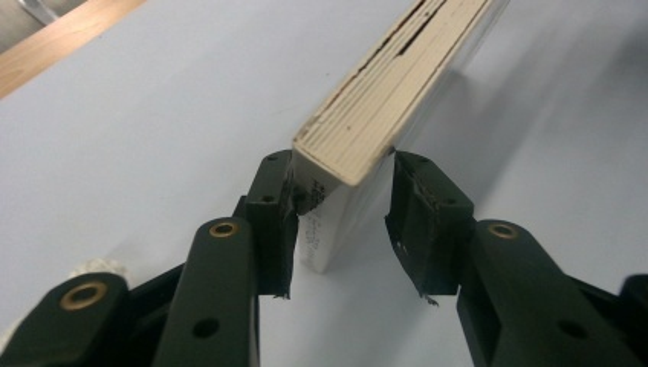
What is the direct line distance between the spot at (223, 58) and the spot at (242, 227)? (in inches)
9.1
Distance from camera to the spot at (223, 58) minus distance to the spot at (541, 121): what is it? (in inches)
2.0
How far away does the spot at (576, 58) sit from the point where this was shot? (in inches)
9.5
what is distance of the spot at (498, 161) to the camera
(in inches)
8.2
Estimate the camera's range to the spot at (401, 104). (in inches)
3.5
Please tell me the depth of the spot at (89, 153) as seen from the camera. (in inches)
9.2
